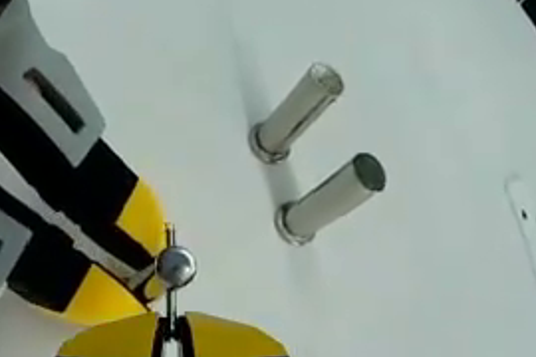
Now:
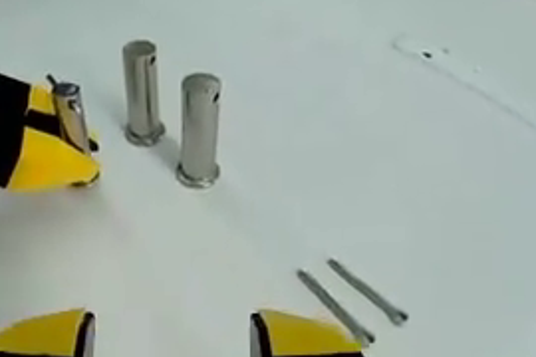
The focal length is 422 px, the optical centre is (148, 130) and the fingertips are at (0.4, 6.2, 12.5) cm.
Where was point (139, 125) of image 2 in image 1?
[271, 138]
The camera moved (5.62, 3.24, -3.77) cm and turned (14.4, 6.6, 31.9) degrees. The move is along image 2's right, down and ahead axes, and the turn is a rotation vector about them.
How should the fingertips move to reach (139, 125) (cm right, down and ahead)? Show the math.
In image 1: (271, 138)
Lens distortion: small
With the camera's turn undone = (271, 138) rotated by (-14.4, -6.6, -31.9) degrees = (238, 186)
Parallax in x = 238 − 139 = 99 px
Pixels from centre = 238 − 148 = 90 px
Depth = (focal length × move right − pixels from centre × move ahead) / parallax = (422 × 5.62 − 90 × (-3.77)) / 99 = (2371.64 − (-339.3)) / 99 = 2710.94 / 99 = 27.4 cm
Right of the camera = (x − centre x) × depth / focal length = (139 − 148) × 27.4 / 422 = -0.6 cm
Down from the camera = (y − centre y) × depth / focal length = (125 − 130) × 27.4 / 422 = -0.3 cm
Offset = (right, down, depth) − fingertips = (-0.6, -0.3, 27.4) − (0.4, 6.2, 12.5) = (-1.0, -6.5, 14.9) cm
Between the fingers? no
